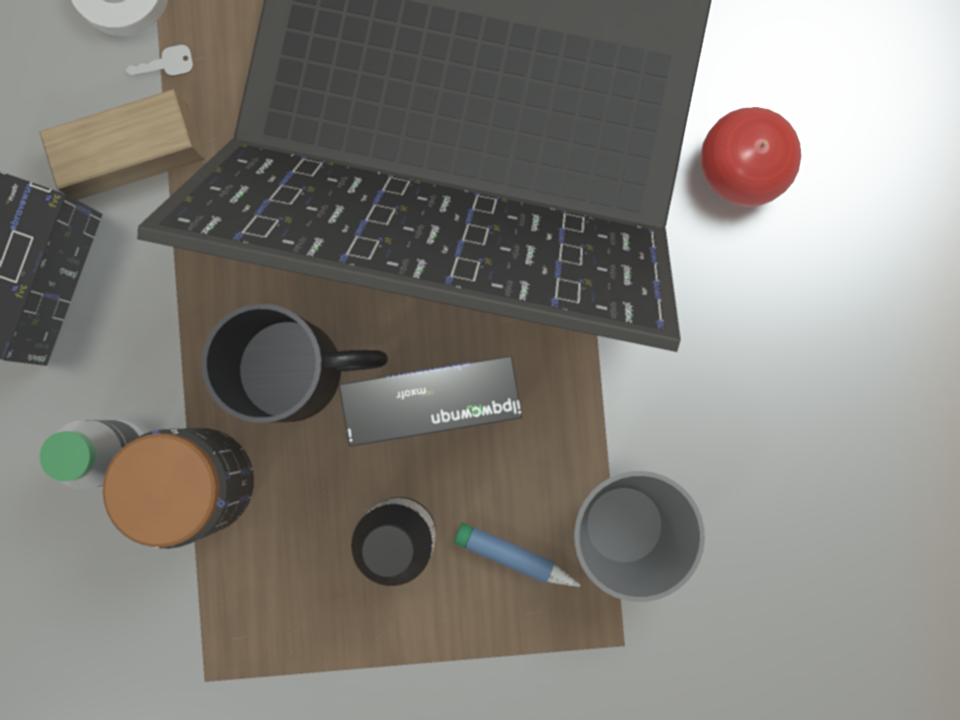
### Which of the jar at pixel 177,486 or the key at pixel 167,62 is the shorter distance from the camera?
The jar

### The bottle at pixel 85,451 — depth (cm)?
Roughly 71.9cm

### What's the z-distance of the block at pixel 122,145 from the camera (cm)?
Roughly 79.3cm

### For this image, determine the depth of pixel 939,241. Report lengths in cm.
Roughly 83.5cm

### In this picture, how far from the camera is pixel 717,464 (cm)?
Roughly 82.7cm

